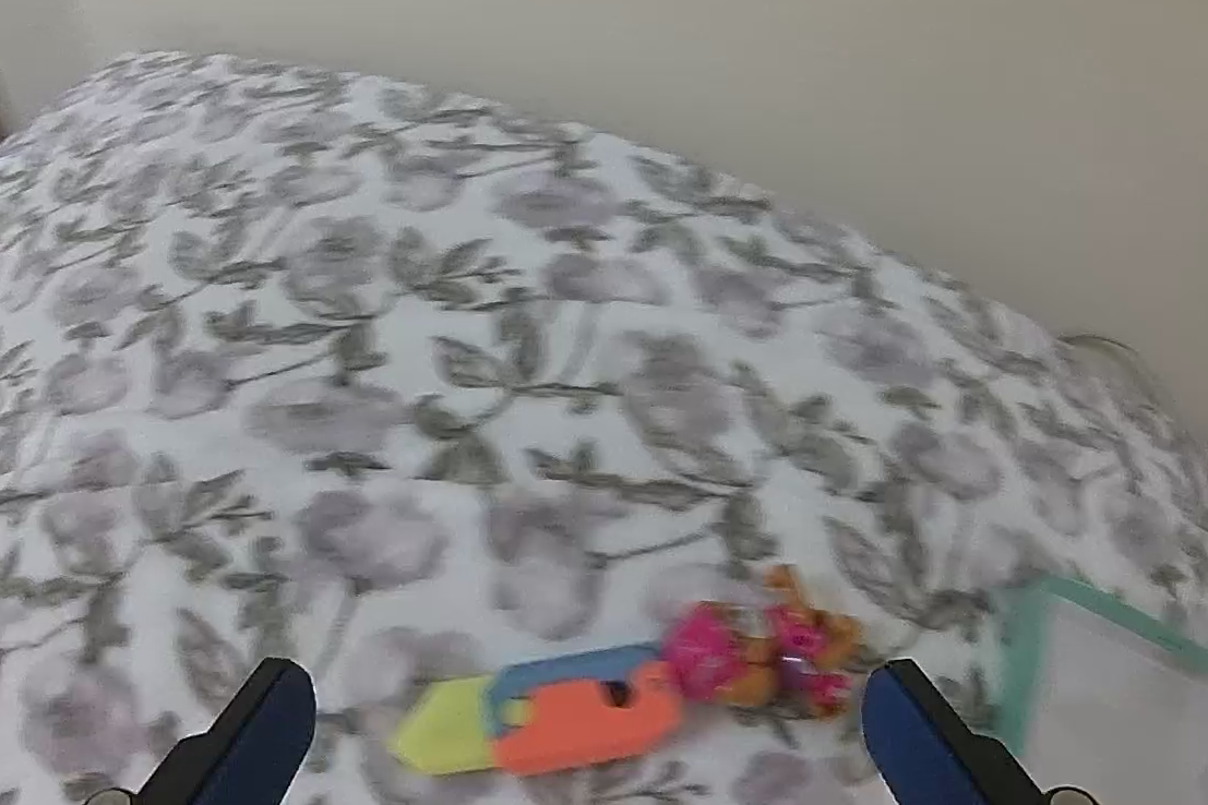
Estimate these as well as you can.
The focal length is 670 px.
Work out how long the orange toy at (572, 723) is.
7.0 cm
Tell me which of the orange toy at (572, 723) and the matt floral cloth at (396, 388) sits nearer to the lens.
the orange toy
